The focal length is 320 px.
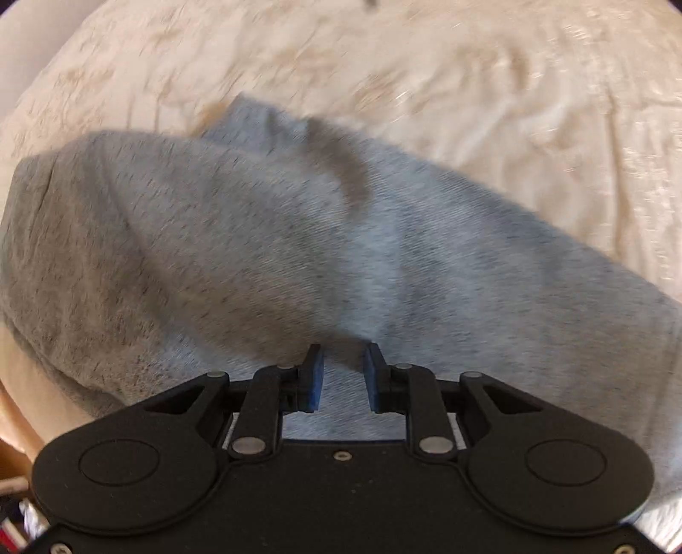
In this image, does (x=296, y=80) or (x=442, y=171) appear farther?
(x=296, y=80)

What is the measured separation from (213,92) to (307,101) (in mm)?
80

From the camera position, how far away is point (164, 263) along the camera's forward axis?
16.6cm

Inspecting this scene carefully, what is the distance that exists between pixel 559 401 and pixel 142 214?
0.29 m

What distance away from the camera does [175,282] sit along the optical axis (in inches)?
6.49

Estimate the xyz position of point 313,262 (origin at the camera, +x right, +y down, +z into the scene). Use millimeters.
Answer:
(-17, -8, 163)

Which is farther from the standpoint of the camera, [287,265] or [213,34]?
[213,34]

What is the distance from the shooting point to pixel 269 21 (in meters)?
0.22

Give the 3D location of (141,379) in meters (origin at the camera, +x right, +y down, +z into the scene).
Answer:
(-0.127, 0.063, 0.159)

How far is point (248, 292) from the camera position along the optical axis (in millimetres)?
163

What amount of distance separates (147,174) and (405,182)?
164 mm

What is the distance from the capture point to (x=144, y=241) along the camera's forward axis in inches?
6.63

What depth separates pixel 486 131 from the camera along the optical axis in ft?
0.61

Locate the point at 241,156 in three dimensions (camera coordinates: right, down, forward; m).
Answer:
(-0.060, -0.070, 0.166)

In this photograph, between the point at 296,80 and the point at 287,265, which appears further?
the point at 296,80

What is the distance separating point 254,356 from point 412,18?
302 millimetres

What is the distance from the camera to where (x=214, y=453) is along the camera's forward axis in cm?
5.4

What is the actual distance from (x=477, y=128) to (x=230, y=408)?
0.21 metres

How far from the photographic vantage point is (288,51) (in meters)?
0.21

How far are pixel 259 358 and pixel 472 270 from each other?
12.4cm

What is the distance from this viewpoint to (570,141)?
181 millimetres
